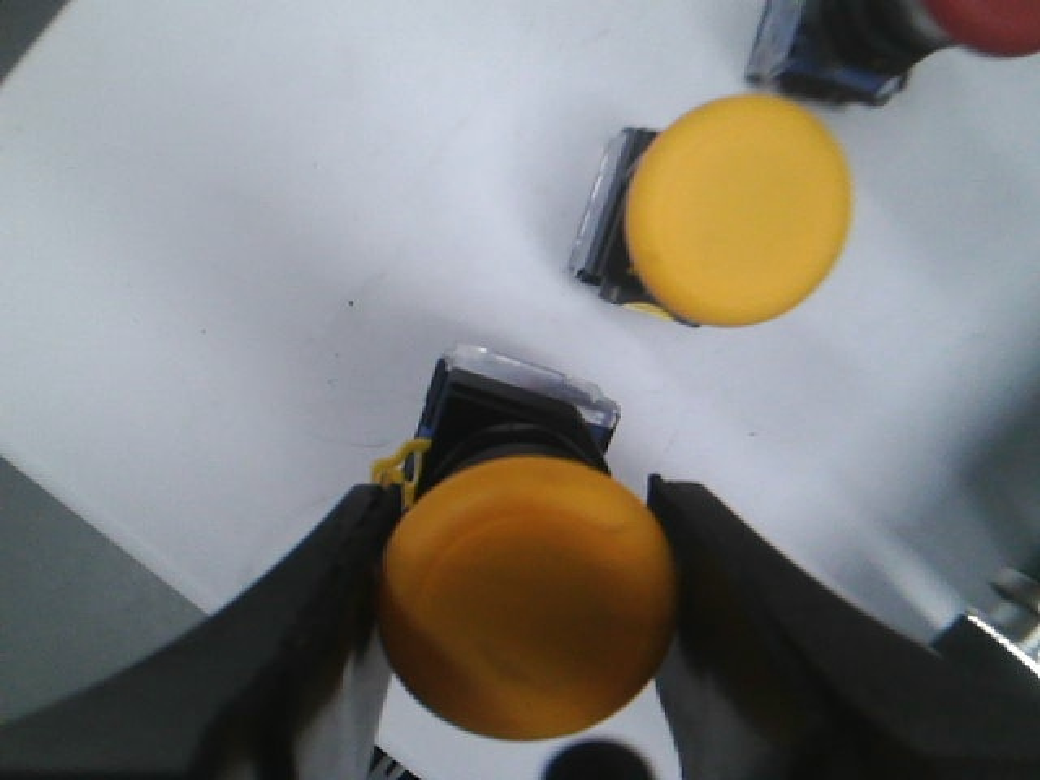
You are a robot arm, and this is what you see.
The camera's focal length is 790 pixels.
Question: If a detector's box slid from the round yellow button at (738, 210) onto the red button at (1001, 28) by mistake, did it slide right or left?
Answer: right

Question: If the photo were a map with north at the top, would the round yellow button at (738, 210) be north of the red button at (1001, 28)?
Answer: no

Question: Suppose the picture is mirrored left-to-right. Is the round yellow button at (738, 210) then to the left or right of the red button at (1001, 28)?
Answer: right

